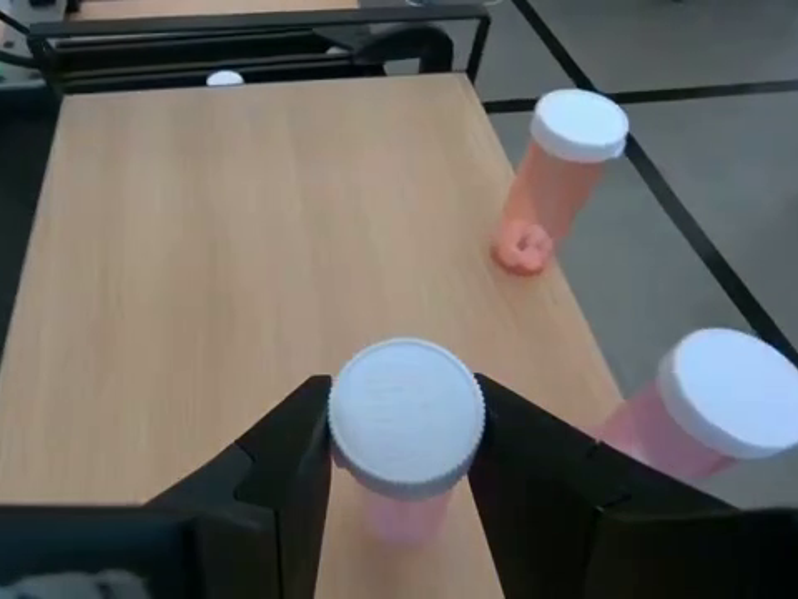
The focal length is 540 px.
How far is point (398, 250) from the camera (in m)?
0.205
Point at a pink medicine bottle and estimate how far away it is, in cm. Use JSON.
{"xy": [577, 122], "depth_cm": 15.6}
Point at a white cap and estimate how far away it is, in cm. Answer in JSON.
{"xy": [408, 396], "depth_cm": 9.5}
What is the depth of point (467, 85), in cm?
26.6
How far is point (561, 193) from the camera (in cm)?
16.8
